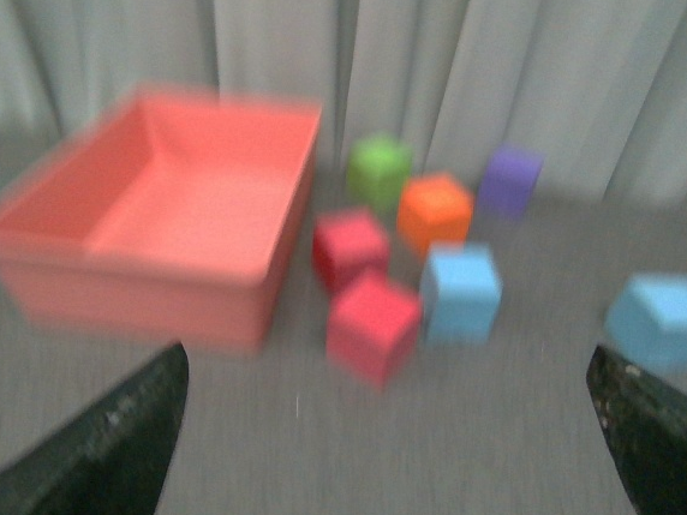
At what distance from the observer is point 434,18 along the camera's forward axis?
0.608 metres

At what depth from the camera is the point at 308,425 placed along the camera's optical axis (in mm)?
370

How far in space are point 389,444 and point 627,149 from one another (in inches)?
22.21

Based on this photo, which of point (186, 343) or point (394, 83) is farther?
point (394, 83)

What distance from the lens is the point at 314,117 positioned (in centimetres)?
61.5

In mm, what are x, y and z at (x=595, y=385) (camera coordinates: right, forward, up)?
(51, 97, -26)

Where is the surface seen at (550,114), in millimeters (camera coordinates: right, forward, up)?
(277, 644, 191)

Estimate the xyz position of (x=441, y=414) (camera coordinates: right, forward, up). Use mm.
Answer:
(80, 387, -128)

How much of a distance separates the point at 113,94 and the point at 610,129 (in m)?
0.709

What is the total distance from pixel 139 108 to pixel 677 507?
66.6 cm

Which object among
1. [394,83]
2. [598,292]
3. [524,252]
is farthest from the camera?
[394,83]

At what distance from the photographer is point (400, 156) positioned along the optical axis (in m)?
0.610

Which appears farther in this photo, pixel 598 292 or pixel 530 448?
pixel 598 292

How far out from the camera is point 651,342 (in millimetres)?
424

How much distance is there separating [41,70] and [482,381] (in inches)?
29.55

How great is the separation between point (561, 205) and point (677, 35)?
236 millimetres

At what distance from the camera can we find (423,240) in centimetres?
54.2

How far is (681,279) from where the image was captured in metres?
0.552

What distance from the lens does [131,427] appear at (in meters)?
0.075

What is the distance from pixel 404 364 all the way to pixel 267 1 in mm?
478

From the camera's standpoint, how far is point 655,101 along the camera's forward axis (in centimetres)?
63.4

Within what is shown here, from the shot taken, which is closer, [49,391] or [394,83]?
[49,391]

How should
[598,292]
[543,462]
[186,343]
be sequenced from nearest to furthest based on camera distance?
[543,462], [186,343], [598,292]
